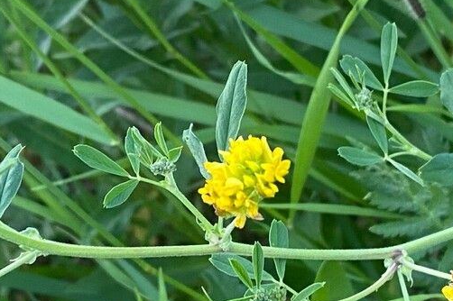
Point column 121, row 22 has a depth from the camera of 36.6 centimeters.
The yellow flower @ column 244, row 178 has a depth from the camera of 20.7 centimeters.
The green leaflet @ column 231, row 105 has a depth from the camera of 22.6 centimeters.
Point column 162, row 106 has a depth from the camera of 33.7 centimeters.
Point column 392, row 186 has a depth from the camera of 29.6 centimeters.
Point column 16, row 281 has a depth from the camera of 36.7 centimeters.
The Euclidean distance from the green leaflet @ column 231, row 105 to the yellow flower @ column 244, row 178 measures 2.3 centimeters.
